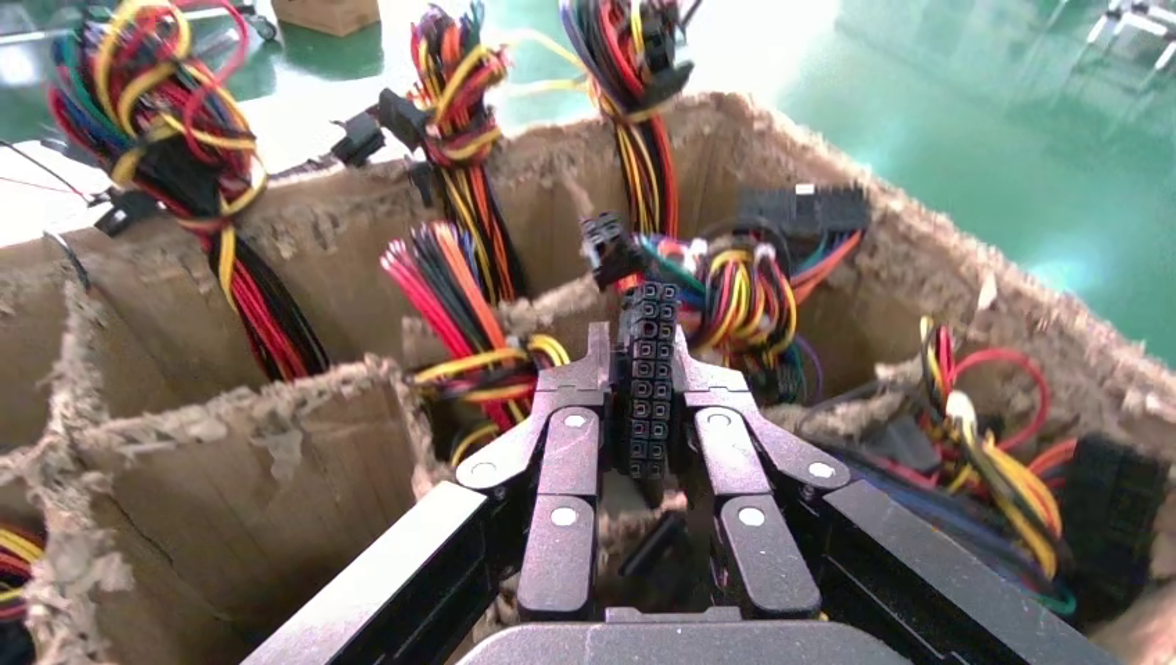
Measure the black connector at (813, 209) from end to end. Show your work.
Physical span ≈ 4.9 cm
Opposite edges: (741, 209), (868, 209)
Apparent span = 868 − 741 = 127 px
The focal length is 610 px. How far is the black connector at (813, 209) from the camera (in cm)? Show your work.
Depth = focal length × physical span / apparent span = 610 × 4.9 / 127 = 23.5 cm
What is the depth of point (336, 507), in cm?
21.7
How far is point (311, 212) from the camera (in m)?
0.23
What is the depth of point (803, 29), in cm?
297.3
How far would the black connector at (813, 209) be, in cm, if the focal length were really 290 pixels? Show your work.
Depth = focal length × physical span / apparent span = 290 × 4.9 / 127 = 11.2 cm
